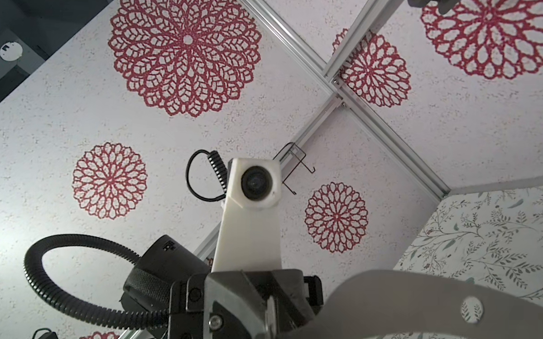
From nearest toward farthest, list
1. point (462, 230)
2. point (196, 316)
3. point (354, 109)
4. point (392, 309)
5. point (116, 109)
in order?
point (392, 309) < point (196, 316) < point (462, 230) < point (116, 109) < point (354, 109)

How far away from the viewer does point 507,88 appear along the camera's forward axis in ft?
1.630

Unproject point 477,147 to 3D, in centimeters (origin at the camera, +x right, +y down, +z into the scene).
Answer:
(42.9, -4.2, 62.8)

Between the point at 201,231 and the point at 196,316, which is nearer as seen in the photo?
the point at 196,316

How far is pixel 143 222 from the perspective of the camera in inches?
28.29

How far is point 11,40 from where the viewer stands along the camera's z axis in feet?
7.056

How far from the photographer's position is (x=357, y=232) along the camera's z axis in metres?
0.783

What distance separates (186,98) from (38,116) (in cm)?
33.9

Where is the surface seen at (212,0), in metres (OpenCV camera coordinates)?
(-0.156, -0.417, 0.818)

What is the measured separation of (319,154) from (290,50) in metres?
0.274

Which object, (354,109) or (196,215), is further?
(354,109)

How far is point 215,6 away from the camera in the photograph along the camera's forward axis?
81.7 cm

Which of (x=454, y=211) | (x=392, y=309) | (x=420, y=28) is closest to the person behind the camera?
(x=392, y=309)

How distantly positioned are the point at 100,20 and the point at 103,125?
0.827 feet

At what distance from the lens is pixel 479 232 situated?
1.851ft

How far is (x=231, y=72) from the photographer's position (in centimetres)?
79.8

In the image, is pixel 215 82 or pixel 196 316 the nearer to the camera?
pixel 196 316

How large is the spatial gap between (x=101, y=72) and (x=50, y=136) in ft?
0.603

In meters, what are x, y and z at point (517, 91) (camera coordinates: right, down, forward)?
(0.396, -0.116, 0.487)

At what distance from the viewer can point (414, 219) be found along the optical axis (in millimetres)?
803

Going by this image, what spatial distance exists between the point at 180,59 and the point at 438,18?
579mm

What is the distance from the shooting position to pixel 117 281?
69.4 centimetres

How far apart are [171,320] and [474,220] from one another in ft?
2.055
